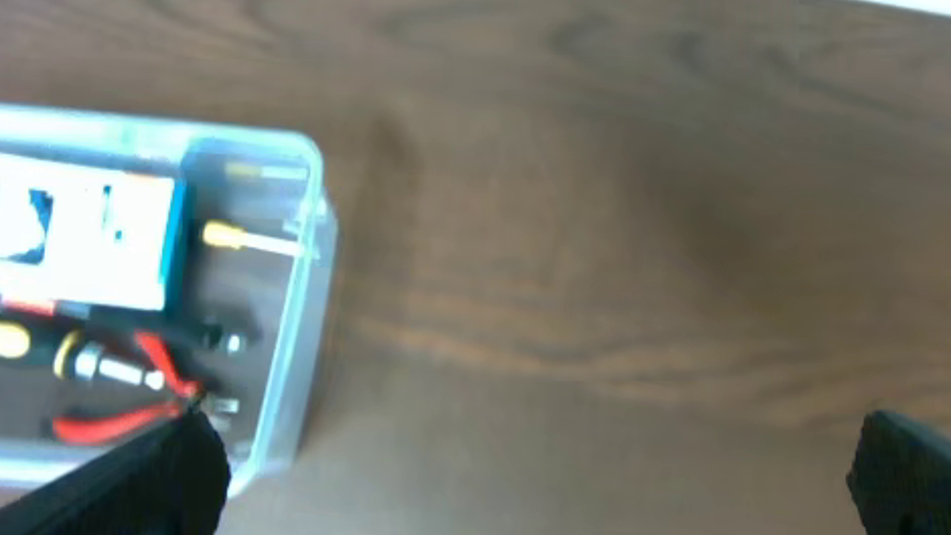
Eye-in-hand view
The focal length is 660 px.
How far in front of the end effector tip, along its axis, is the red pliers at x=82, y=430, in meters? 0.22 m
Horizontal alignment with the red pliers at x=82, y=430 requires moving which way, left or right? left
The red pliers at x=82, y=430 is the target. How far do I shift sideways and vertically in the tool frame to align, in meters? 0.27 m to the left / 0.20 m down
